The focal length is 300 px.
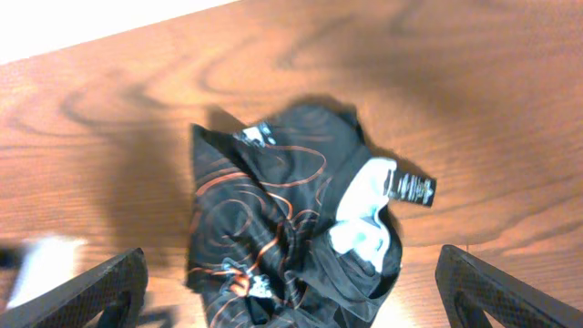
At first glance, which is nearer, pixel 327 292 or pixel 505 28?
pixel 327 292

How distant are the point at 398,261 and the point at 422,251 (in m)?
0.032

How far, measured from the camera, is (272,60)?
35.7 cm

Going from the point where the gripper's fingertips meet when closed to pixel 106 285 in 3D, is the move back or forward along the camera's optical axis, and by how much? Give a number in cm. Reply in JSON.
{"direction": "back", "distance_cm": 1.8}

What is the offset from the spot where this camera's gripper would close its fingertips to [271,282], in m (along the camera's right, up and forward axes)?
(-0.016, -0.082, 0.191)

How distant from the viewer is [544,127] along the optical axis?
29.5 centimetres

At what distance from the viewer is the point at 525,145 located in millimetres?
296

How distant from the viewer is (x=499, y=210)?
11.54 inches

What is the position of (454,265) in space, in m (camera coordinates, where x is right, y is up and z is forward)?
(0.047, -0.029, 0.084)

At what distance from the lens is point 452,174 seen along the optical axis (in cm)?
30.5

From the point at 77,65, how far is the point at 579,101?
1.971ft

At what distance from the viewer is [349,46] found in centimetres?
34.2

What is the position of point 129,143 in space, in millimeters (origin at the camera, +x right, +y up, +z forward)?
(-205, 24, 380)

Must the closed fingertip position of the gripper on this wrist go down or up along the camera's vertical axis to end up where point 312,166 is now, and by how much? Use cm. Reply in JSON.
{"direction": "up", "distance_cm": 3.1}

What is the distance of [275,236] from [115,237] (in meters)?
0.218

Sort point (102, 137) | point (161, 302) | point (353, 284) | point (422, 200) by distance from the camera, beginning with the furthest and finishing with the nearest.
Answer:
point (102, 137)
point (161, 302)
point (422, 200)
point (353, 284)

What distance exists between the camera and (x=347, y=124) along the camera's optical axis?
0.316 meters

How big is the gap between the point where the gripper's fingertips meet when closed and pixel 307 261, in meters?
0.200

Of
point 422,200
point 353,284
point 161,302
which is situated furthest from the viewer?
point 161,302

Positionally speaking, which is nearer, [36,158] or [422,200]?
[422,200]

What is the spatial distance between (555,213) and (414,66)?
201mm

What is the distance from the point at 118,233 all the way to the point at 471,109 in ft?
1.424

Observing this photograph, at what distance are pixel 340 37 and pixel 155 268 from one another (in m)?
0.351

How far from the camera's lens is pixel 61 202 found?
38.8 centimetres

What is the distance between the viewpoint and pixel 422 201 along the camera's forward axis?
0.998 ft

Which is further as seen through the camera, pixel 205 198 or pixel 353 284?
pixel 205 198

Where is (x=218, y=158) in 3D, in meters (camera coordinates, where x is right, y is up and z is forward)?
(-0.073, 0.005, 0.307)
